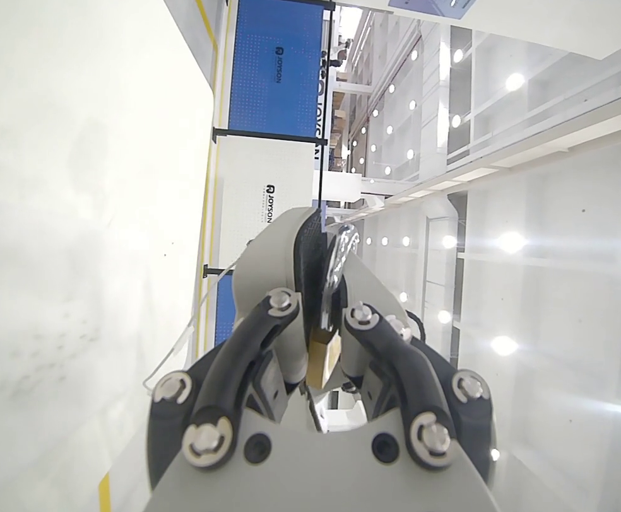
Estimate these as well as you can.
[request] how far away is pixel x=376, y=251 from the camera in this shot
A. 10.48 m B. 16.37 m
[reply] A. 10.48 m
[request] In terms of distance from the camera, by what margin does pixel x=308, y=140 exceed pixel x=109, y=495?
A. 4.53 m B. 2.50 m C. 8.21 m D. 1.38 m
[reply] D. 1.38 m
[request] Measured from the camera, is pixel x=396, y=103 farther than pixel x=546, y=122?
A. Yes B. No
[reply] A. Yes
